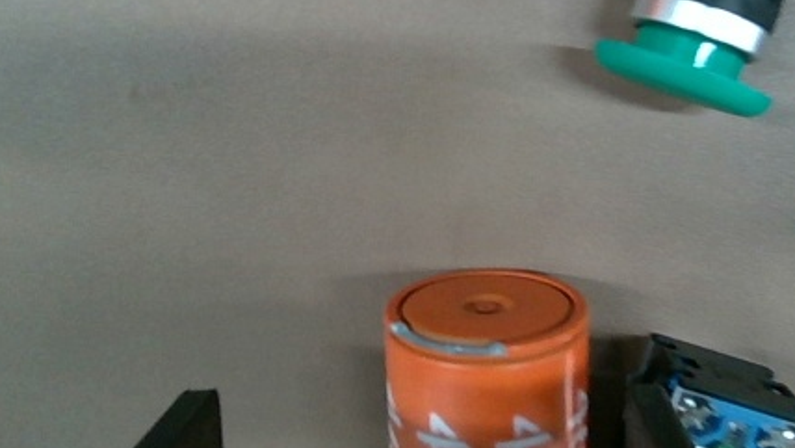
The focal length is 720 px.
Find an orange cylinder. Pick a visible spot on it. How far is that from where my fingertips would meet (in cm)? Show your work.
Where the fingertips would meet: at (427, 407), depth ≈ 16.4 cm
Orange cylinder: at (487, 424), depth ≈ 14.0 cm
Ahead = object depth − fingertip depth = 14.0 − 16.4 = -2.4 cm
Right of the fingertips ≈ 1.3 cm
Down from the fingertips ≈ -0.6 cm
Straight-line distance = √(ahead² + right² + down²) = √((-2.4)² + 1.3² + (-0.6)²) = 2.8 cm
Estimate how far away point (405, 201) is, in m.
0.180
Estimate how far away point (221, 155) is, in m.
0.179
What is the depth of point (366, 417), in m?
0.190
